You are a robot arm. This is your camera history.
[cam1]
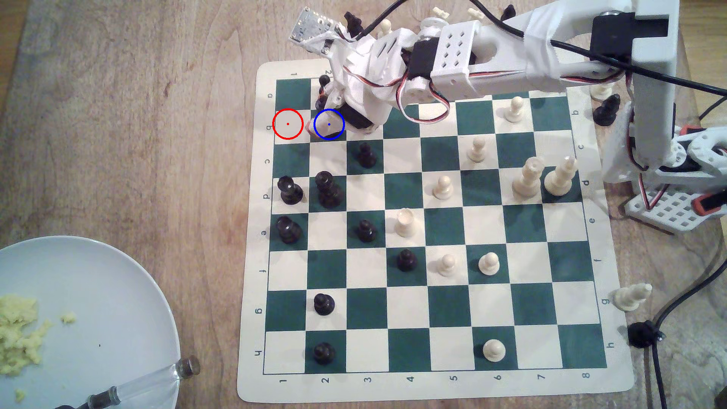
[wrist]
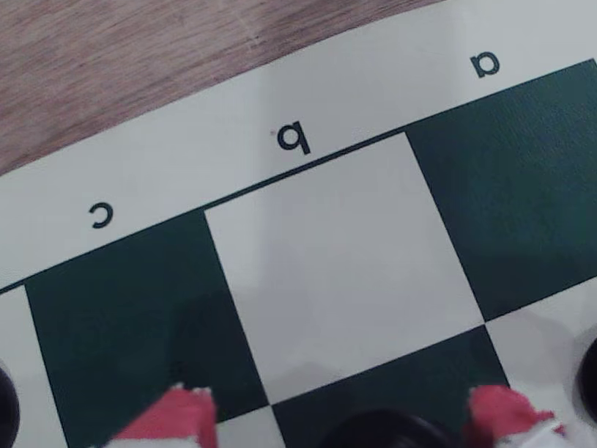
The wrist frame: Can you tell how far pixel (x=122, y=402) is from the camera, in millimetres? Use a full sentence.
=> Relative to the camera, pixel (x=122, y=402) sits at a depth of 151 mm.
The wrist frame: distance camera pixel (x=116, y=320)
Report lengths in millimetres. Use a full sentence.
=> The estimated depth of pixel (x=116, y=320) from the camera is 156 mm.
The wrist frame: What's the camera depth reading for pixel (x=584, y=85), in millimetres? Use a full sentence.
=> The photo places pixel (x=584, y=85) at a depth of 154 mm.
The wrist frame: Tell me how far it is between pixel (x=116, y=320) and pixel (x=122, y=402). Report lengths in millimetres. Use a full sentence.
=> The segment joining pixel (x=116, y=320) and pixel (x=122, y=402) has a length of 15 mm.
